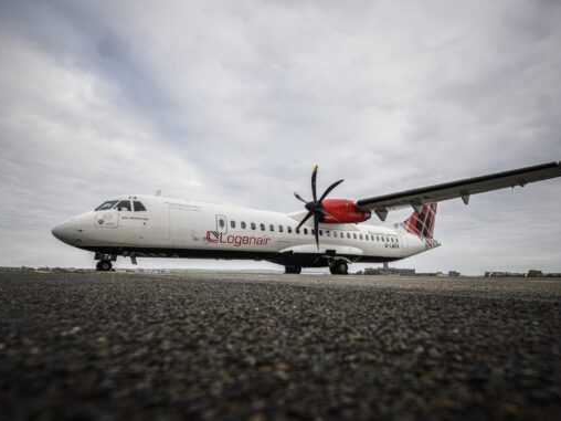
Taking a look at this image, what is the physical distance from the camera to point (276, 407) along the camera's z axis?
3.39 ft

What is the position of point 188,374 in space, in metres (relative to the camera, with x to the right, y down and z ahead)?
(-0.36, 0.63, 1.27)

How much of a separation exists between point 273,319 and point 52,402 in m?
1.58

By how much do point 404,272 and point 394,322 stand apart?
54.1m

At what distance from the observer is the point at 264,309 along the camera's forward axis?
2.83 m

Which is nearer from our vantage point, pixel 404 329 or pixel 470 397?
pixel 470 397

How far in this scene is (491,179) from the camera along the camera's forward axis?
13.6 meters

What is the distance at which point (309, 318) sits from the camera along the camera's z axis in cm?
248

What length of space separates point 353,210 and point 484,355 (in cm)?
1763

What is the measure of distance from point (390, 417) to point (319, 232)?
18.8 m

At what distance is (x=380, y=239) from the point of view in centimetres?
2303

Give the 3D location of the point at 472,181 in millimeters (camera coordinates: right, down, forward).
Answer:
(8315, -1231, 14245)

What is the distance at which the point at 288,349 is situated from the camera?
5.42 feet

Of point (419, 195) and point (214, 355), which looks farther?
point (419, 195)

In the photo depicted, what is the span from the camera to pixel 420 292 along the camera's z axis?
15.7ft

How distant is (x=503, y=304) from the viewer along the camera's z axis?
324cm

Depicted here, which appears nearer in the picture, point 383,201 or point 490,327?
point 490,327

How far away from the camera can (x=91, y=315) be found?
91.6 inches

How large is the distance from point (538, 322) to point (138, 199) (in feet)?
46.6

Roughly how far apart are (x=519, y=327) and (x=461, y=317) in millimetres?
403

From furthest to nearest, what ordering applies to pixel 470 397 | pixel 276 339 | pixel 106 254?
1. pixel 106 254
2. pixel 276 339
3. pixel 470 397

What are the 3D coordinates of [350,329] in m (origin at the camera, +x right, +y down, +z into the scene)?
(0.45, 0.76, 2.09)

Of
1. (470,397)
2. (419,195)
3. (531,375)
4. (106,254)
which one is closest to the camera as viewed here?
(470,397)
